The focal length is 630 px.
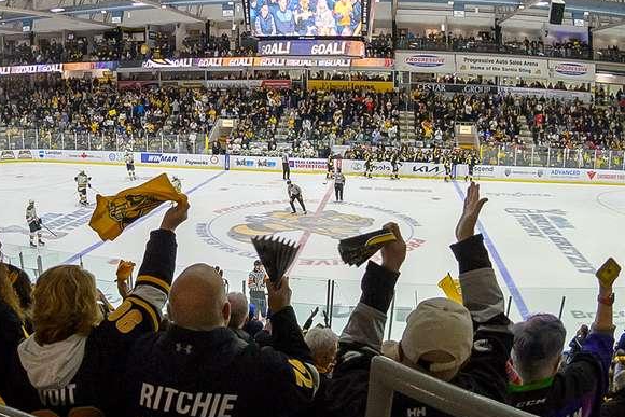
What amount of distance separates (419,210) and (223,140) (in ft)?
36.7

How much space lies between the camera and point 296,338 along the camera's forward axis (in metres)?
2.64

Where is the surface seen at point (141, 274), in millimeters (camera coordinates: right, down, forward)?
(-773, 294, 2826)

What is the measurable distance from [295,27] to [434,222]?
728 centimetres

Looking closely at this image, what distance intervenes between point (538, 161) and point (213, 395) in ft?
85.5

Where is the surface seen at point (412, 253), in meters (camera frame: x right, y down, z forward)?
(2.38, 1.06, 15.77)

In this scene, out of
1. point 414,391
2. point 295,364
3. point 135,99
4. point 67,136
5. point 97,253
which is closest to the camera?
point 414,391

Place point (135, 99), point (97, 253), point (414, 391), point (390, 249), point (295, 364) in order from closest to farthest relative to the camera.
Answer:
point (414, 391) < point (295, 364) < point (390, 249) < point (97, 253) < point (135, 99)

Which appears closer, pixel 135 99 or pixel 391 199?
pixel 391 199

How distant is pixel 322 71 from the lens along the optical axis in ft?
123

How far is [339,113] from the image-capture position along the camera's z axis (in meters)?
32.7

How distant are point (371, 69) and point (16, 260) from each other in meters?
26.0

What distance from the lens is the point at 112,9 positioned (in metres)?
32.7

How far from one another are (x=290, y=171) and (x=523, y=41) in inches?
749

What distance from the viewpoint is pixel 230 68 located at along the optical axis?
34.8 metres

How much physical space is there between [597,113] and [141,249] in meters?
26.3

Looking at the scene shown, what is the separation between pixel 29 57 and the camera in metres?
37.5

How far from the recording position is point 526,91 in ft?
121

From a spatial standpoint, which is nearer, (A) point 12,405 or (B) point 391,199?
(A) point 12,405

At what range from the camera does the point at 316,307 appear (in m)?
10.2

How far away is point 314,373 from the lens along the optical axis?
8.22 feet

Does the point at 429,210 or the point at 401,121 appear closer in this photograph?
the point at 429,210

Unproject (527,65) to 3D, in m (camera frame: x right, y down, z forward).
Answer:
(10.33, -7.01, 31.28)
